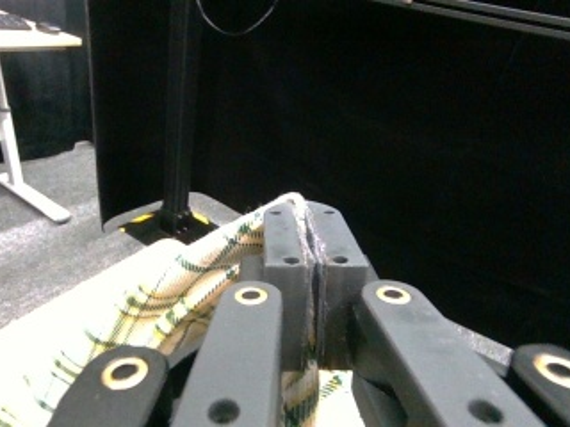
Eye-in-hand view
camera depth of the surface at <303, 114> - 4 feet
the surface at <387, 255> camera range - 4 feet
the surface at <387, 255> ↔ the surface at <107, 189> distance - 3 feet
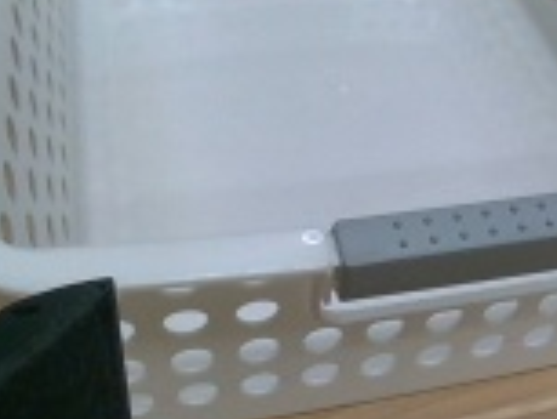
camera depth of the surface at <409, 132> - 1 foot
